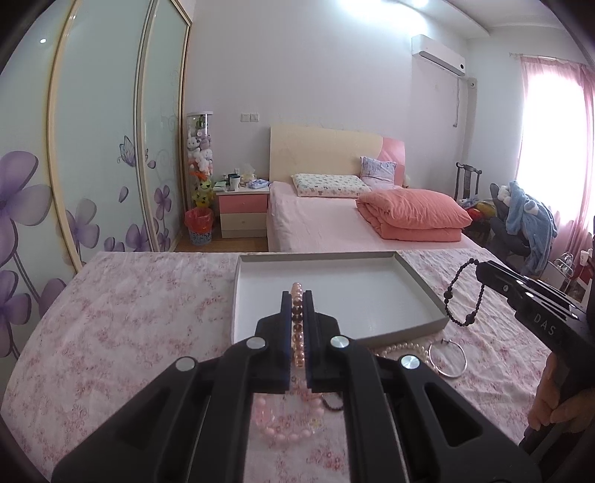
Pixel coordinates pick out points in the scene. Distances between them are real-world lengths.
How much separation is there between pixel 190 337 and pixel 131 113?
56.33 inches

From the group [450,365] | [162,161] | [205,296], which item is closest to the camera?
[450,365]

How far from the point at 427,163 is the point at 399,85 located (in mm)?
1042

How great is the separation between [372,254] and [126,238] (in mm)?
1327

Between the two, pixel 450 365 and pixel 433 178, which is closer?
pixel 450 365

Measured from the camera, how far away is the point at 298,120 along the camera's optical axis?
2.014m

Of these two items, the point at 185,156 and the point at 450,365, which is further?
the point at 185,156

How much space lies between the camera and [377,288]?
0.396 metres

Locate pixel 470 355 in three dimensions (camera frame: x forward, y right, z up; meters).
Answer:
(0.245, 0.271, -0.176)

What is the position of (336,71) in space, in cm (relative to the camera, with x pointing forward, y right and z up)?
(181.3, 40.3, 173.0)

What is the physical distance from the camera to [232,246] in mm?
1956

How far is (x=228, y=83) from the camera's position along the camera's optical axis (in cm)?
172.9

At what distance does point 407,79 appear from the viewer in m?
1.899

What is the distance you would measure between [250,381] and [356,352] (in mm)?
36

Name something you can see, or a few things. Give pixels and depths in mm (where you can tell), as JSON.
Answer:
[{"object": "pink pearl bracelet", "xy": [297, 320]}, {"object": "thin hoop", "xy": [446, 359]}, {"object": "shallow grey tray", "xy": [424, 286], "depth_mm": 364}, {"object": "dark red bead string", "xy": [333, 403]}, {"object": "chunky pink bead bracelet", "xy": [286, 427]}]

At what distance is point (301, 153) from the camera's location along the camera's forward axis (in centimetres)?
210.5

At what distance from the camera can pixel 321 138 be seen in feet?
6.799

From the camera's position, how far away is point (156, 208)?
1477 mm
